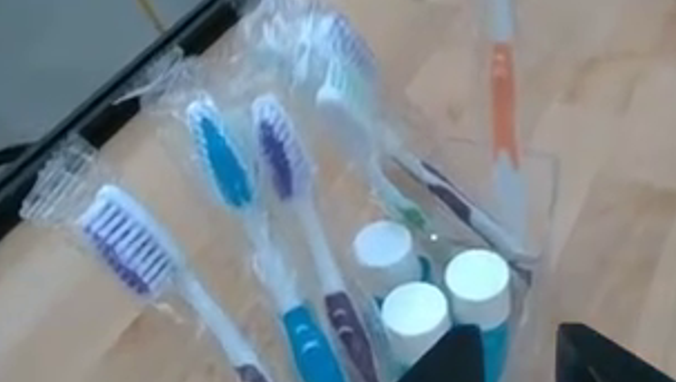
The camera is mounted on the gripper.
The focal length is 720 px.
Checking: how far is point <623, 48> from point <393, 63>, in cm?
15.5 centimeters
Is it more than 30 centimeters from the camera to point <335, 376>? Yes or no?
No
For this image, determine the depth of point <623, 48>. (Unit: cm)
46.7 centimeters
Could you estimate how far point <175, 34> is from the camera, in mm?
537 millimeters
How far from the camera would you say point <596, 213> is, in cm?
37.4 centimeters
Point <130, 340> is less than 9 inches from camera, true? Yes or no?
No
